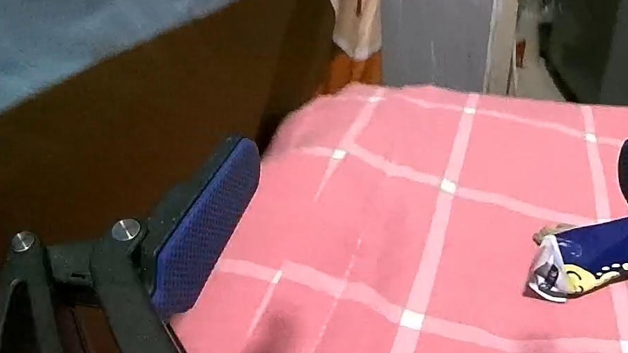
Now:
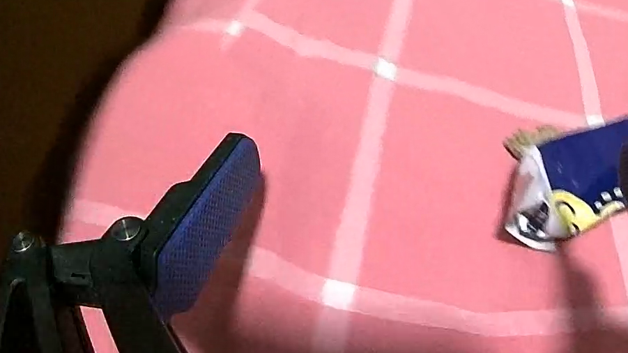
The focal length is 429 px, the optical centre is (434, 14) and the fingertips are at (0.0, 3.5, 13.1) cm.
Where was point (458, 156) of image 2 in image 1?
[499, 243]
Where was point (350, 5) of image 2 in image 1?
[423, 142]
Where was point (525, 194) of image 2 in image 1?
[540, 259]
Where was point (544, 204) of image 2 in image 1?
[554, 267]
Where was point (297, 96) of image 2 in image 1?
[386, 202]
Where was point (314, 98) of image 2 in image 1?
[397, 204]
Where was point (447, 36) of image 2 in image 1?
[494, 165]
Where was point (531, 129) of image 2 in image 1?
[553, 226]
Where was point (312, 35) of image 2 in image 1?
[396, 162]
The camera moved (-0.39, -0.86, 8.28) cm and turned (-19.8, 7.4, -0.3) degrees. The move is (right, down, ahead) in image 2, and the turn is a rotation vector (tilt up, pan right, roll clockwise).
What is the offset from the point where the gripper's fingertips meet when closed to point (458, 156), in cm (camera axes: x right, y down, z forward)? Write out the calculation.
Same point in image 1: (499, 243)
Lens distortion: too large to triangulate
Estimated depth: about 16.3 cm
Right of the camera: about 0.9 cm
Down from the camera: about 5.6 cm
From the fingertips = (right, down, depth) - fingertips = (0.9, 5.6, 16.3) - (0.0, 3.5, 13.1) = (0.9, 2.1, 3.2) cm
If I closed now, would that point be between the fingertips? no
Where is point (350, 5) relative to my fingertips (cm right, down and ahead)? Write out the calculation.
Same point in image 1: (423, 142)
Lens distortion: small
Without the rotation = (423, 142) rotated by (19.8, -7.4, 0.3) degrees = (368, -10)
Parallax in x = 368 - 350 = 18 px
Pixels from centre = 368 - 434 = -66 px
Depth = (focal length * move right - pixels from centre * move ahead) / parallax = (429 * (-0.39) - (-66) * 8.28) / 18 = (-167.31 - (-546.48)) / 18 = 379.17 / 18 = 21.1 cm
Right of the camera = (x - centre x) * depth / focal length = (350 - 434) * 21.1 / 429 = -4.1 cm
Down from the camera = (y - centre y) * depth / focal length = (5 - 14) * 21.1 / 429 = -0.4 cm
From the fingertips = (right, down, depth) - fingertips = (-4.1, -0.4, 21.1) - (0.0, 3.5, 13.1) = (-4.1, -3.9, 8.0) cm
If I closed now, would that point be between the fingertips? no
